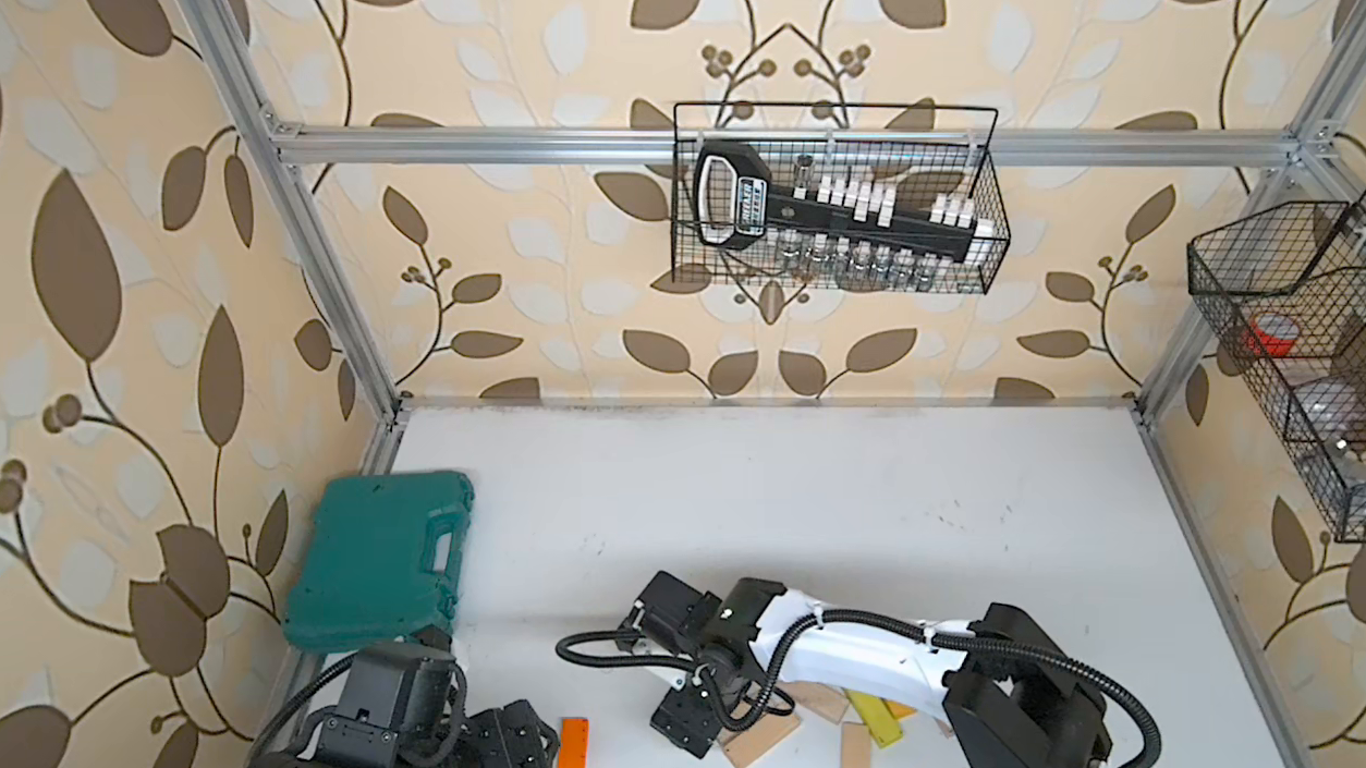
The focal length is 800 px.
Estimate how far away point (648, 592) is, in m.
0.74
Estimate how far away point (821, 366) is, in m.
1.22
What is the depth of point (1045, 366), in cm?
119.9
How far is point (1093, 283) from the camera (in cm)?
110.1
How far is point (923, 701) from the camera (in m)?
0.54
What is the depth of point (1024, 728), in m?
0.52
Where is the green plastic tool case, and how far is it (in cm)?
(381, 560), 100.1 cm
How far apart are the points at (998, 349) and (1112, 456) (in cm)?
22.8
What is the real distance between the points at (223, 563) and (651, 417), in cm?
58.8
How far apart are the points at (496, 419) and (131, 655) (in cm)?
57.9
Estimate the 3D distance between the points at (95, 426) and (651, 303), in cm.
64.8
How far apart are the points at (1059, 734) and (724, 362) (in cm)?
78.9
